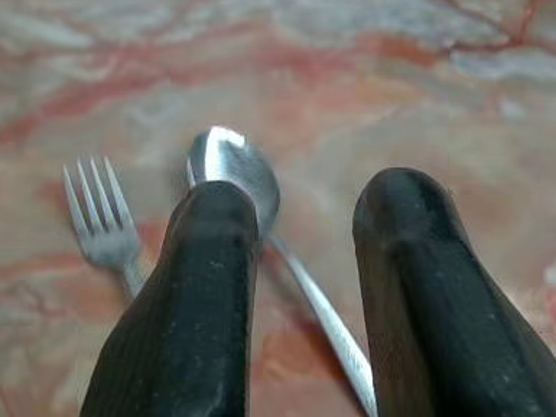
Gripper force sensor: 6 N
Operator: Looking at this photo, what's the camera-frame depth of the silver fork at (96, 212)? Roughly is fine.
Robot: By my estimate, the silver fork at (96, 212) is 10 inches from the camera.
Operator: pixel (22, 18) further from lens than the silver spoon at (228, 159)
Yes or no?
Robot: Yes
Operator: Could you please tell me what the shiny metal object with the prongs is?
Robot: A fork
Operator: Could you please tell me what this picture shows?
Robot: Two dark gripper fingers are held above a silver fork and a silver spoon lying on a reddish, marble-patterned surface.
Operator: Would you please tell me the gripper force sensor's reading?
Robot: 6 N
